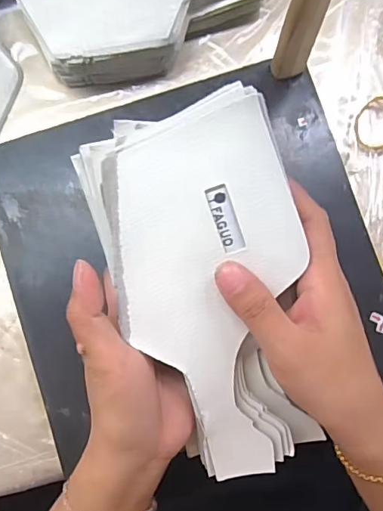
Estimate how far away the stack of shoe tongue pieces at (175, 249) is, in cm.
25.2
